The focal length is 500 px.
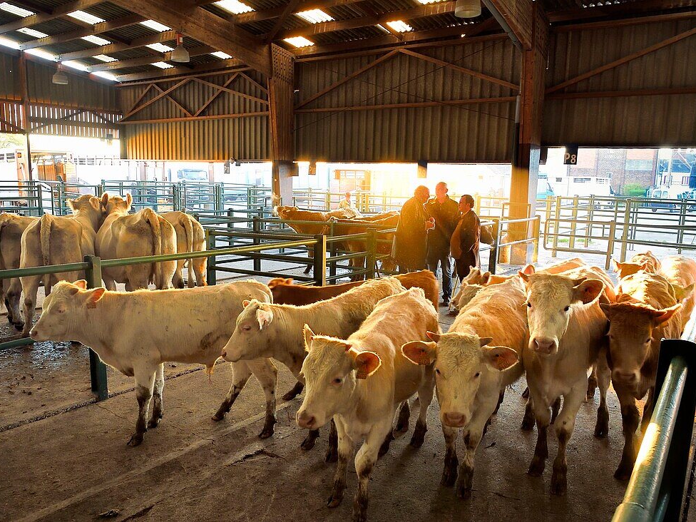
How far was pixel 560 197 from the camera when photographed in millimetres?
13093

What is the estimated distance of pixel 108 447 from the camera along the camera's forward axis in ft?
12.0

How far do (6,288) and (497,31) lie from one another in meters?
12.2

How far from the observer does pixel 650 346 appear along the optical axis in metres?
3.41

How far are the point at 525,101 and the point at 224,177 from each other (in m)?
36.6

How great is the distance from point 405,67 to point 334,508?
13.6 meters

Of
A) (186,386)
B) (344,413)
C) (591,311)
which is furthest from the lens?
(186,386)

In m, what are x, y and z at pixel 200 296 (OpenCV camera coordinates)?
(-1.20, 0.29, 4.10)

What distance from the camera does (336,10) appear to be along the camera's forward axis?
13.5 metres

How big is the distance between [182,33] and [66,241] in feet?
26.7

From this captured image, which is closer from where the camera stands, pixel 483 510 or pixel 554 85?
pixel 483 510

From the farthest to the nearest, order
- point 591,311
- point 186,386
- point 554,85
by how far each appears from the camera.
point 554,85 → point 186,386 → point 591,311

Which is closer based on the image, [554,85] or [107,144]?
[554,85]

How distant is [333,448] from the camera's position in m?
3.53

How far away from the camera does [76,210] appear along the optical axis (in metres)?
7.46

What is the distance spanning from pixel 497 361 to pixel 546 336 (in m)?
0.37

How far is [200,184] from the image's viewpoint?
73.1 feet

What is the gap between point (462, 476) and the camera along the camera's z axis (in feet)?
10.4

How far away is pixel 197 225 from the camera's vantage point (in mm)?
8895

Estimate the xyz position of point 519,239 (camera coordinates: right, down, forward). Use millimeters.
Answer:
(4207, -533, 12243)

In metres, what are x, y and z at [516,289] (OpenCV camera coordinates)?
(1.51, 0.25, 4.48)

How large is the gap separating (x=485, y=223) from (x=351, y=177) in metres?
23.2

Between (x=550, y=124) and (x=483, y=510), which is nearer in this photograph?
(x=483, y=510)
